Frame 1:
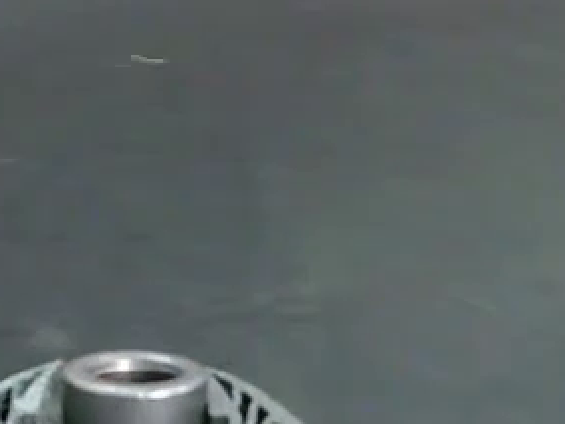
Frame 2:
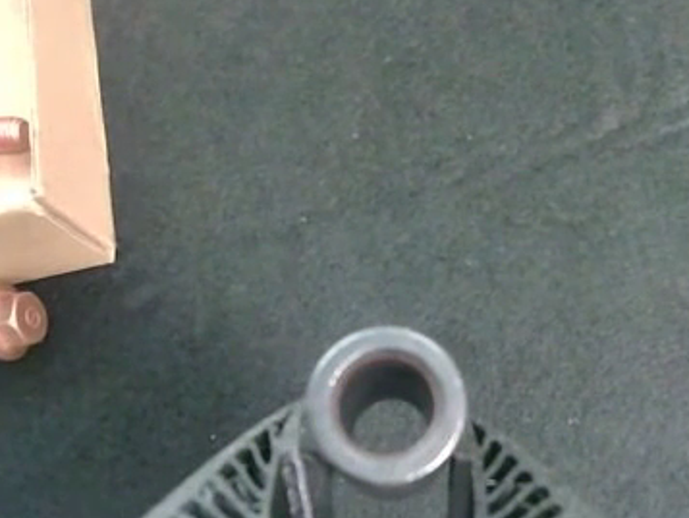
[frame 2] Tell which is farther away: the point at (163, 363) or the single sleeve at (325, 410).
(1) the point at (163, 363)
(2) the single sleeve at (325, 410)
1
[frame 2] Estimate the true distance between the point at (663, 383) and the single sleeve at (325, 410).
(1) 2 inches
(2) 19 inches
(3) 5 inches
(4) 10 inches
3
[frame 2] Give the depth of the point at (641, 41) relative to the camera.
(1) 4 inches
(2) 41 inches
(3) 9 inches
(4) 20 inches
3
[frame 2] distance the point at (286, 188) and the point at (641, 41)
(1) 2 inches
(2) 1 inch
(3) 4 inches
3
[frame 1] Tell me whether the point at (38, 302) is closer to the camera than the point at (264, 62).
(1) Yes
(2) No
1
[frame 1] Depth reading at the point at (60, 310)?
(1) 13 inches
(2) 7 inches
1
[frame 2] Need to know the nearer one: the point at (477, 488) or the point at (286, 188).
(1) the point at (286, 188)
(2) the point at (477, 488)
2
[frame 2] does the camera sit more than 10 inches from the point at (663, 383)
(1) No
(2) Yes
1
